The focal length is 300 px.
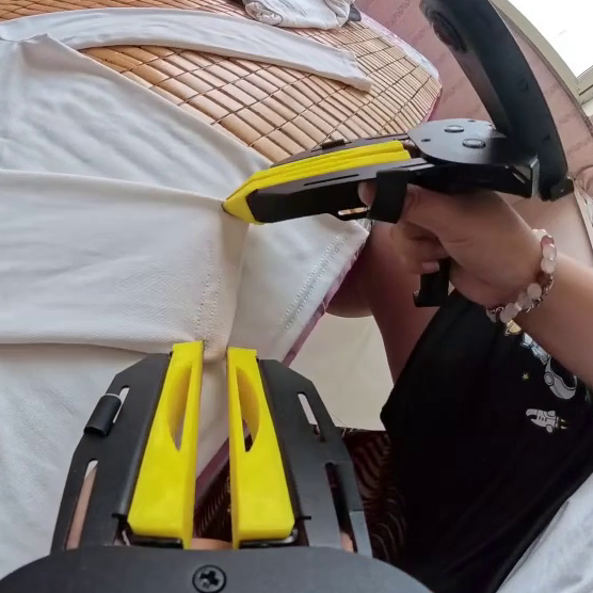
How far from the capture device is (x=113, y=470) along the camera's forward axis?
0.056 metres

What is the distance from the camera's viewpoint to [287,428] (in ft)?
0.270

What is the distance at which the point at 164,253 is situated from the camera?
0.214m

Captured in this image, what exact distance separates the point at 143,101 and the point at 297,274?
0.244 meters

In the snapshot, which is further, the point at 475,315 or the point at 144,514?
the point at 475,315

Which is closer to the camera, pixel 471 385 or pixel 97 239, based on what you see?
pixel 97 239

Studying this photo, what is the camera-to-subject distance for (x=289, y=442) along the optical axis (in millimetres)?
78

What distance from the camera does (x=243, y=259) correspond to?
0.806ft

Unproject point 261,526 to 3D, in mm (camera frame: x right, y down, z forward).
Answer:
(-5, 50, 54)

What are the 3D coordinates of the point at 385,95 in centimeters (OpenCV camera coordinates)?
(18.7, -38.2, 51.2)

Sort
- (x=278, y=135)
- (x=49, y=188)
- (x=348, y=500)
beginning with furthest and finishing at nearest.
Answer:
(x=278, y=135) > (x=49, y=188) > (x=348, y=500)

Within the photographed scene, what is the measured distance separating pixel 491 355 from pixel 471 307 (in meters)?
0.053

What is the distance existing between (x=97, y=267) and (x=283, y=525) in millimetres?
207

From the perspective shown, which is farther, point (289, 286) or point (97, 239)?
point (289, 286)

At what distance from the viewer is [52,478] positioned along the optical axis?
12.6 cm

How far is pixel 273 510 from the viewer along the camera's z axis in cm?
5.9

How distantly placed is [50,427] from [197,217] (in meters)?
0.196

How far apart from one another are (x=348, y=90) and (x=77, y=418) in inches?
22.70

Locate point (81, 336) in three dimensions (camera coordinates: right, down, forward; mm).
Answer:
(-143, 23, 166)

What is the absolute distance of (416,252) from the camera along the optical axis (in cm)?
19.1

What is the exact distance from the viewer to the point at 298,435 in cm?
8.0

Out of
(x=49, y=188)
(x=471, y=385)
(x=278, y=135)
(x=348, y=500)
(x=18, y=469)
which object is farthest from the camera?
(x=278, y=135)

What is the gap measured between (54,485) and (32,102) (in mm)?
370
